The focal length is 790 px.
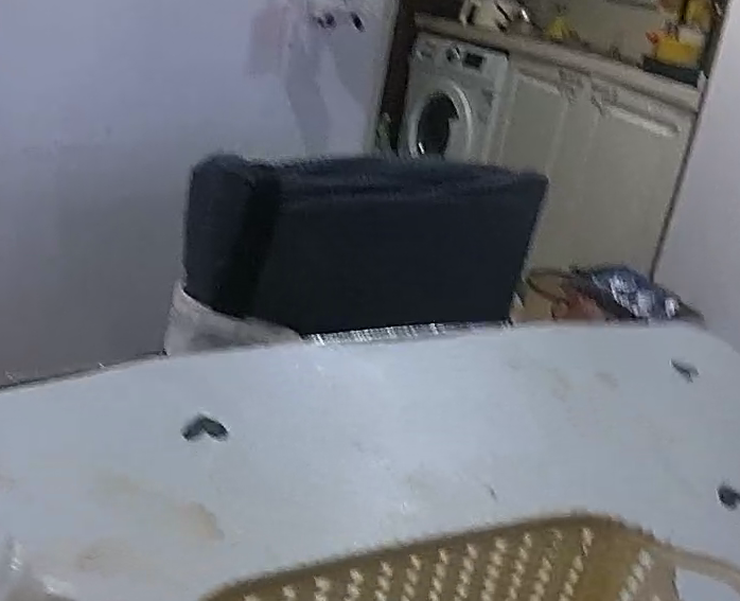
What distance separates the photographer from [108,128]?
41.47 inches

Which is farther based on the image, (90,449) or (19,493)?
(90,449)

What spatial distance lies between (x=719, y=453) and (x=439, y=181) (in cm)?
39.3

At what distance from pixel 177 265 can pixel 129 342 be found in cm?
14.0

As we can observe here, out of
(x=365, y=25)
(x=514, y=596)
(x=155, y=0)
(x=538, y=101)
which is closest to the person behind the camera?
(x=514, y=596)

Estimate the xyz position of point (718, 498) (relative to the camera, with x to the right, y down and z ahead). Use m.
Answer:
(0.236, 0.125, 0.487)

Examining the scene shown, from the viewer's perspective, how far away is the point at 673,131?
79.23 inches

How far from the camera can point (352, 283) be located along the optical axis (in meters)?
0.778

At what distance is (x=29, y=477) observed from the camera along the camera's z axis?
0.419m

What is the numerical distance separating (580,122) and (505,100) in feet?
1.311

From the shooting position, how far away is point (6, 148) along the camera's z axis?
0.997 meters

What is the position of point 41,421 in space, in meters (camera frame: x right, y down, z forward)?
(-0.209, 0.066, 0.471)

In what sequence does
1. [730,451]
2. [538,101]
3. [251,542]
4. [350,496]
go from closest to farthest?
[251,542], [350,496], [730,451], [538,101]

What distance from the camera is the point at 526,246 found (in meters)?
0.861

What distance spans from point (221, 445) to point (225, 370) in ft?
0.299

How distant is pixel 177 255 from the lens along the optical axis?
3.830 ft

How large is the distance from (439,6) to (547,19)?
431 mm

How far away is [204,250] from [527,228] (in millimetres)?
342

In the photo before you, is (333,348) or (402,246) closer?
(333,348)

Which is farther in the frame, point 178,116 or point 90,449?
point 178,116

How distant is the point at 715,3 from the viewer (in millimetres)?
2016

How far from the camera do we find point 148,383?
0.526 m

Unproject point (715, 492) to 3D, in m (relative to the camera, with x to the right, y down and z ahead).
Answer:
(0.236, 0.122, 0.494)
